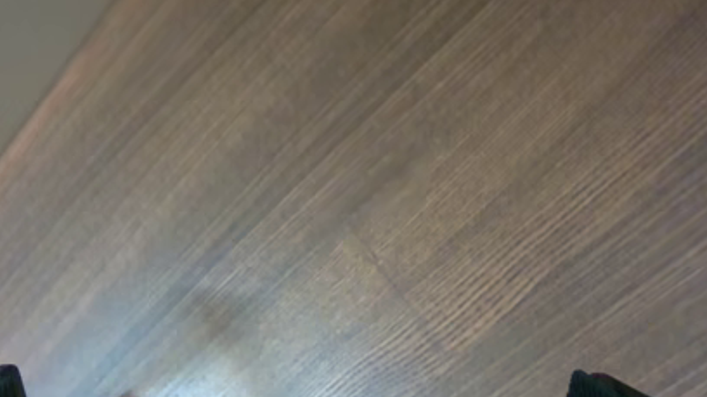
What depth would a depth sensor at the camera report for point <297, 286>? Tell me briefly. Maybe 36.8 cm.
what is distance of point <409, 118> to the camera
Tell me briefly. 35.4 cm.
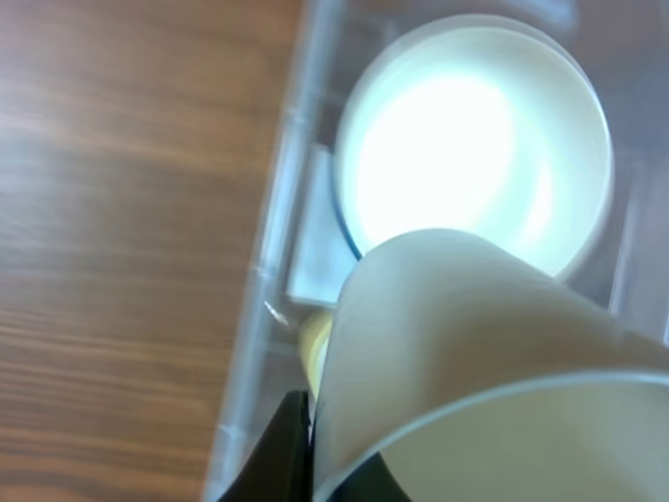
What depth would a depth sensor at the camera report for point <20, 428>? Tell me briefly. Maybe 31.3 cm.
what is distance of point <271, 311> to the camera
Tell me briefly. 35.8 cm.
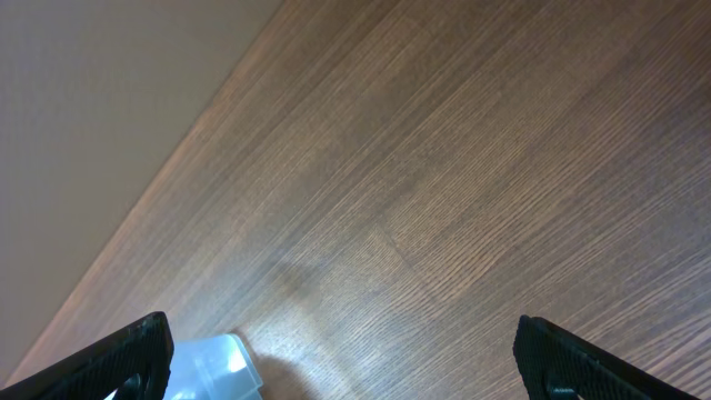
What depth would a depth sensor at the camera report for point <483, 135>? Tell me briefly. Maybe 32.6 cm.
what is distance of point <152, 247> to the camera
Tell me briefly. 49.8 cm.
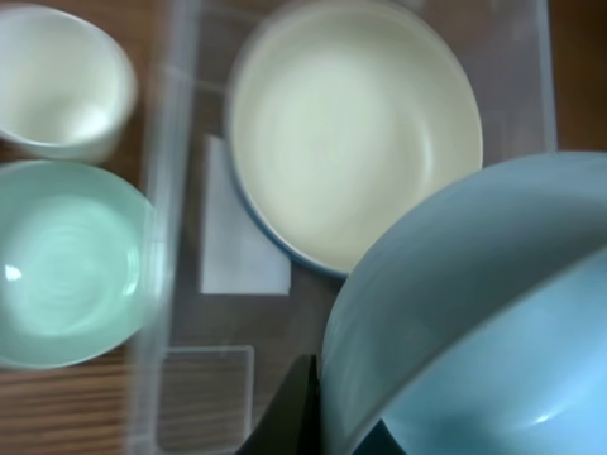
What depth would a depth sensor at the camera report for point <141, 132>? Tell me briefly. Maybe 31.8 cm.
what is distance of point <306, 75> to the camera
Tell me briefly. 32.2 cm.
